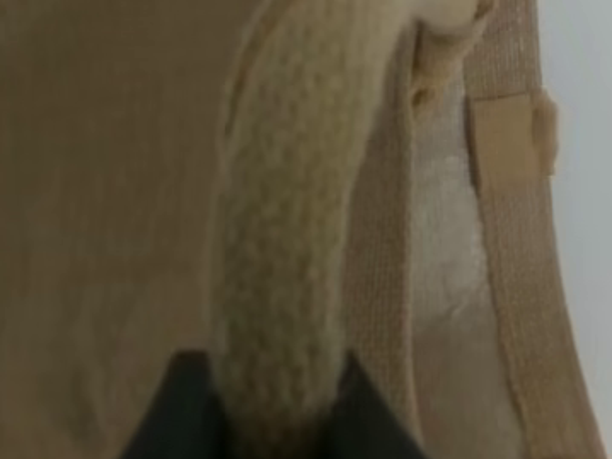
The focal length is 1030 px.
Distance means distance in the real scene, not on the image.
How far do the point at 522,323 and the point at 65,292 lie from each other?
197 millimetres

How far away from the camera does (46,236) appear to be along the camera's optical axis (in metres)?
0.453

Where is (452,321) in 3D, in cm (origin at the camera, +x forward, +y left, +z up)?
(45.1, -6.2, -3.9)

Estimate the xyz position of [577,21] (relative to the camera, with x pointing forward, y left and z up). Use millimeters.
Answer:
(494, -126, 98)

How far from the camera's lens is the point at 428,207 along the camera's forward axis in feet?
1.497

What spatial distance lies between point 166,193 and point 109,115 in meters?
0.044

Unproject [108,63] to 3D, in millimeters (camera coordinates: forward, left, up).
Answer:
(446, 86, 72)

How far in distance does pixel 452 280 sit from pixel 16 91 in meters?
0.211

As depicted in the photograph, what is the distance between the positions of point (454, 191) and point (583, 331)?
3.25 inches

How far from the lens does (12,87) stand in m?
0.458

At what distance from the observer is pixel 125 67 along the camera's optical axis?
44.3 centimetres

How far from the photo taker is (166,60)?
17.25 inches

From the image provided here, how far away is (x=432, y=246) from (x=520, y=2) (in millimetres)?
116

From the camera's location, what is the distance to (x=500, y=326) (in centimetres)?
45.6

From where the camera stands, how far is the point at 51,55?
453 millimetres

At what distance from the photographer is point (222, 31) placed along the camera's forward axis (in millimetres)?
431

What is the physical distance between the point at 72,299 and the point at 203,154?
0.087 metres

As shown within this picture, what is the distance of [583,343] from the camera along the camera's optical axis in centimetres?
46.8
